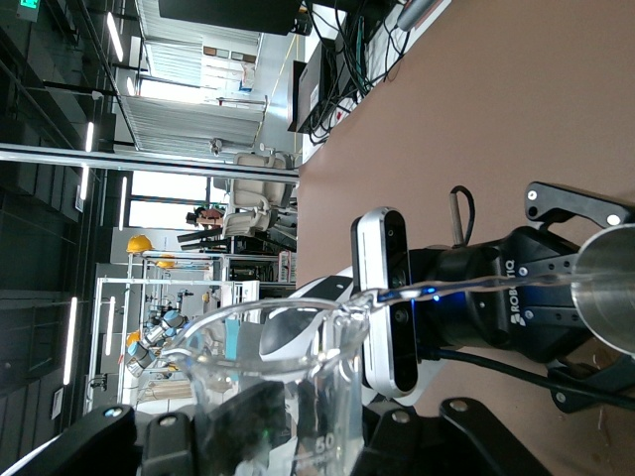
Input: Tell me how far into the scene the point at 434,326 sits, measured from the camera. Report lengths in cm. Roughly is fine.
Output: The depth of the point at 434,326 is 23 cm.
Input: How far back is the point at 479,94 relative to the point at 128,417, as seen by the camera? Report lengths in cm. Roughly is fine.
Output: Relative to the point at 128,417, the point at 479,94 is further back by 39 cm.
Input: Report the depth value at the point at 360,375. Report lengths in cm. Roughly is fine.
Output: The range from the camera to the point at 360,375 is 12 cm.
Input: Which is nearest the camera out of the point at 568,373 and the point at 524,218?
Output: In this photo, of the point at 568,373 and the point at 524,218, the one closer to the camera is the point at 568,373.
